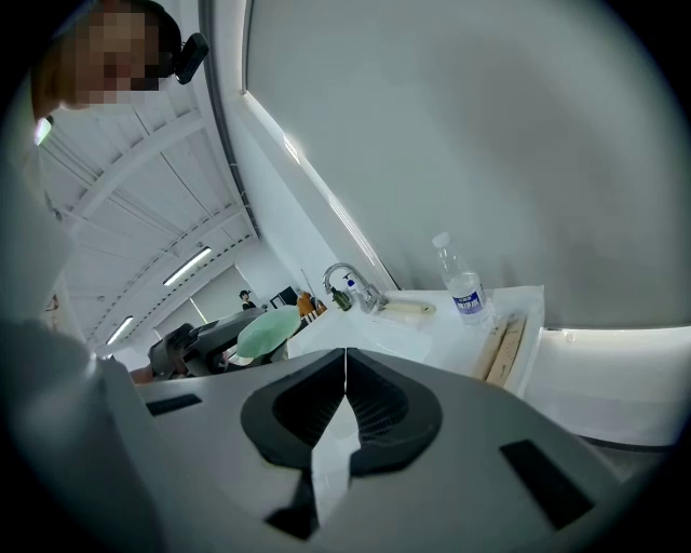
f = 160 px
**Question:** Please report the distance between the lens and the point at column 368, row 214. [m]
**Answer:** 0.77 metres

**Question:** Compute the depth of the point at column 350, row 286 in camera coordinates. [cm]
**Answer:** 76 centimetres

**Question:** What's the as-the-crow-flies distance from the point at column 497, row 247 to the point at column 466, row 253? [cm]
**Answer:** 11 centimetres

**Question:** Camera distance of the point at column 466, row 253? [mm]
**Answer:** 486 millimetres

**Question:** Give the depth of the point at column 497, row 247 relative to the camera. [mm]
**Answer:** 384 millimetres

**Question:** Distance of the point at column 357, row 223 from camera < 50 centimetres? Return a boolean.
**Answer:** False

